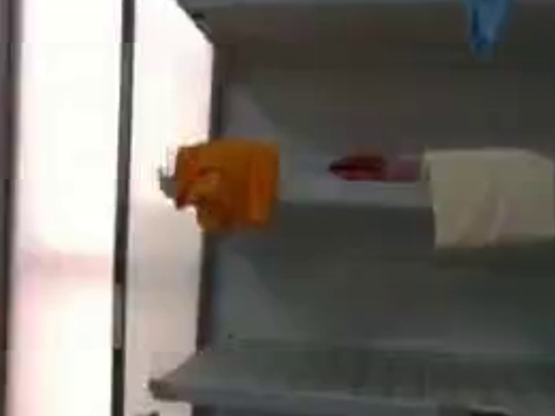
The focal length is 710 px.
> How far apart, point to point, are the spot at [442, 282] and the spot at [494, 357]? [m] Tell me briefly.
It comes to 0.19 meters.
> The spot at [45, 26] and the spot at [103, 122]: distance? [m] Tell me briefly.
0.31 meters
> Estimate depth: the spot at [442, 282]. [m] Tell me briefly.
The spot at [442, 282] sits about 1.50 meters away.
